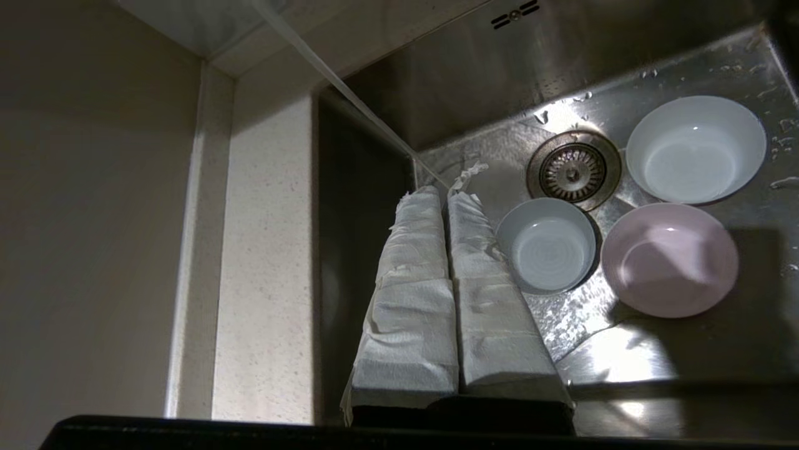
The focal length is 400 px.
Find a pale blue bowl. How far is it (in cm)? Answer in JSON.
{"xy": [547, 244], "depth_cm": 51.1}
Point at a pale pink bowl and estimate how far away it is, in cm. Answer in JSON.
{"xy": [670, 259], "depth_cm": 42.8}
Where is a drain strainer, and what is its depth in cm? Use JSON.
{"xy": [573, 170], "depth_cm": 51.9}
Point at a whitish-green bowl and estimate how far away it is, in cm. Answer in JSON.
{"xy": [695, 150], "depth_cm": 44.6}
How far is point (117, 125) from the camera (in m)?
0.463
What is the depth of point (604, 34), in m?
0.446
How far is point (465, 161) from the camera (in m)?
0.601
